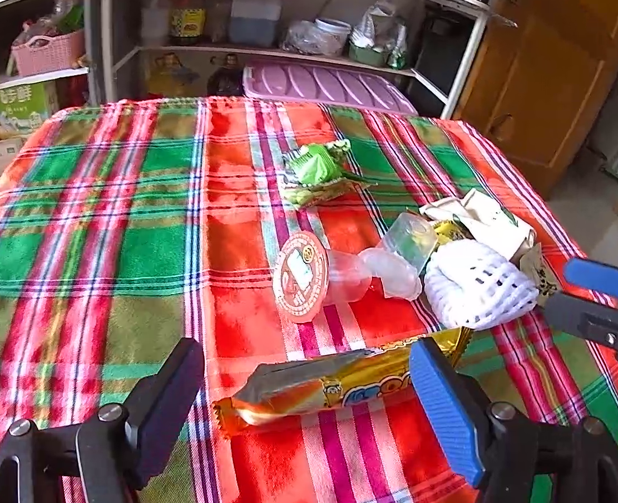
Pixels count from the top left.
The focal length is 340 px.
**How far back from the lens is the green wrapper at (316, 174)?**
About 0.231 meters.

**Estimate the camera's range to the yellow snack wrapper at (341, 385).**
About 0.132 meters.

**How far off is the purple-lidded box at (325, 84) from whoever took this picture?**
About 0.995 meters.

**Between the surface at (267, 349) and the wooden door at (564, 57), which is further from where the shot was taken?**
The wooden door at (564, 57).

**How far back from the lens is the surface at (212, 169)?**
About 0.262 meters.

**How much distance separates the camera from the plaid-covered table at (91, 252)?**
About 0.187 meters.

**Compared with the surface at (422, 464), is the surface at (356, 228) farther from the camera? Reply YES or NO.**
YES.

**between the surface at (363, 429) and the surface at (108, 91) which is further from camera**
The surface at (108, 91).

